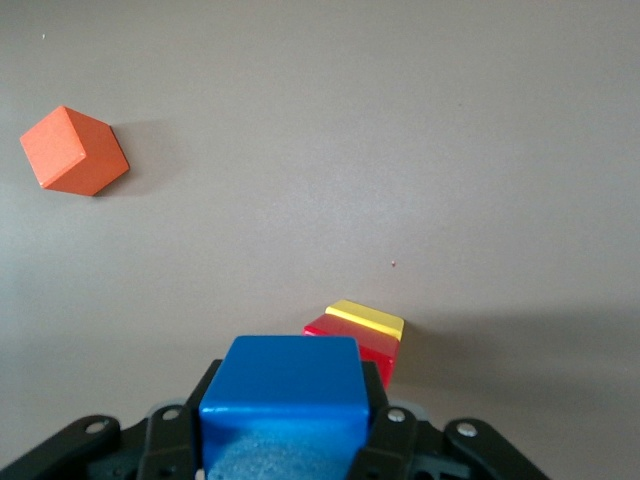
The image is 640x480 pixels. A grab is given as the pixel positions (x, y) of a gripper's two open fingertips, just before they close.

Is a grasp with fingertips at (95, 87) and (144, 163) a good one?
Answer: No

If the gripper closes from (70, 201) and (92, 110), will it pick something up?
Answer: Yes

